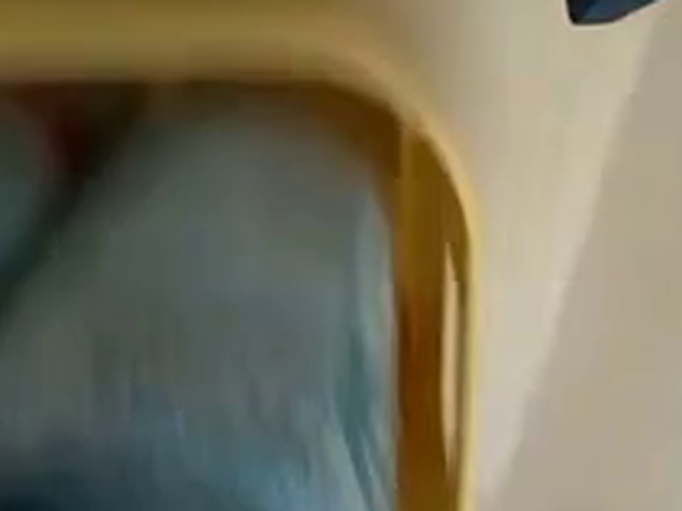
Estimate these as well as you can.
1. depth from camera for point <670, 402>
29.1 cm
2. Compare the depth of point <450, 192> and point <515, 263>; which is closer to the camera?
point <450, 192>
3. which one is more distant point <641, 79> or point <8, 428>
point <641, 79>
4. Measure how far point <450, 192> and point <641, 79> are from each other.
8.0 cm
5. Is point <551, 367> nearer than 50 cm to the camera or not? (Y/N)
Y
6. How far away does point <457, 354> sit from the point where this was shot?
21.0 cm
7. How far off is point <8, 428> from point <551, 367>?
19.8 cm
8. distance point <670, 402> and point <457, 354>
10.7 cm
